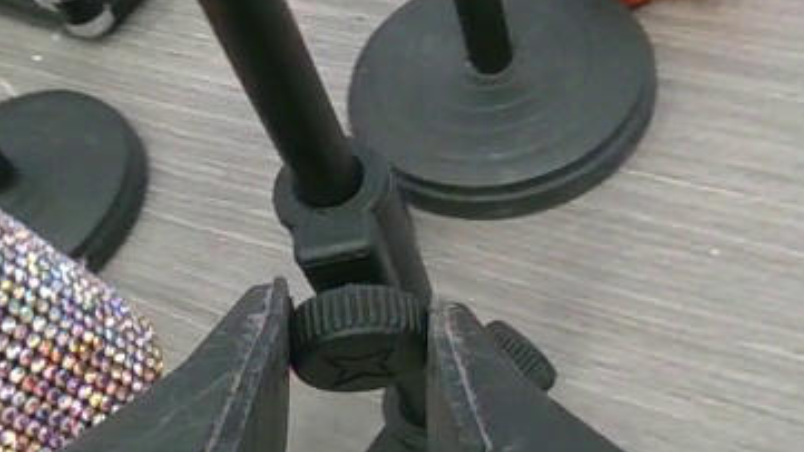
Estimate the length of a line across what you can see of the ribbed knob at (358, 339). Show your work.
Physical size ≈ 1.7 cm
Endpoints: (358, 283), (358, 390)
Size in the image = 390 - 283 = 107 px
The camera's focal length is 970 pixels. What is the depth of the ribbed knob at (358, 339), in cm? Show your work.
Distance from the camera = focal length × physical size / size in the image = 970 × 1.7 / 107 = 15.4 cm
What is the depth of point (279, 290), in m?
0.156
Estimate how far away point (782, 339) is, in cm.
28.1
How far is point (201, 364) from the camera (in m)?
0.112
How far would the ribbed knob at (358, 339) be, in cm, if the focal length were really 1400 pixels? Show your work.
Distance from the camera = focal length × physical size / size in the image = 1400 × 1.7 / 107 = 22.2 cm
